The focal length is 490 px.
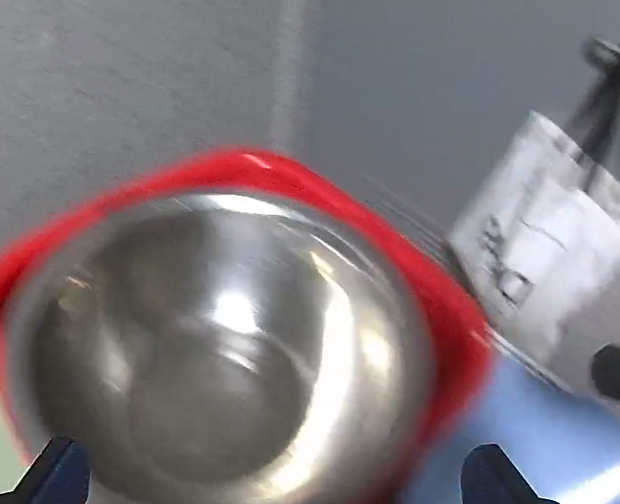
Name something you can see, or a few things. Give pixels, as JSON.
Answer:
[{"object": "round stainless-steel bowl", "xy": [221, 360]}, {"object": "square red plastic dish", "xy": [437, 328]}]

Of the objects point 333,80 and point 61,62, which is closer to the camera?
point 61,62

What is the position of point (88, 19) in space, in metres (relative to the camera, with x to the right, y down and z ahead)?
(-0.326, -0.359, 0.634)

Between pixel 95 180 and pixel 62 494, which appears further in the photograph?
pixel 95 180

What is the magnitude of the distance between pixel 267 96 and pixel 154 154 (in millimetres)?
297

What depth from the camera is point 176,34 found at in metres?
0.778

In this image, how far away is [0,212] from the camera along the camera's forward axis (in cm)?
67.7

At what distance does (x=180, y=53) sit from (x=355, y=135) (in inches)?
17.63

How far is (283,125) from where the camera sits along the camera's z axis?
114.0cm

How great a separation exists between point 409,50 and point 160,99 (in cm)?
48.3

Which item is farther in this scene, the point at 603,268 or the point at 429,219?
the point at 429,219

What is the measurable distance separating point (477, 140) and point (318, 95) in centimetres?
40.0

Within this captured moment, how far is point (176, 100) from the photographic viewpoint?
85.9 cm

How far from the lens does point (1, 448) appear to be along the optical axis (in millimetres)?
238

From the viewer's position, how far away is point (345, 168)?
3.822ft

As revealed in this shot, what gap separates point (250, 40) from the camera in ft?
3.019

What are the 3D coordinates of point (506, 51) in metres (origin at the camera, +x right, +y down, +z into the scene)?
(0.344, -0.353, 0.766)

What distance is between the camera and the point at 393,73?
3.146 ft
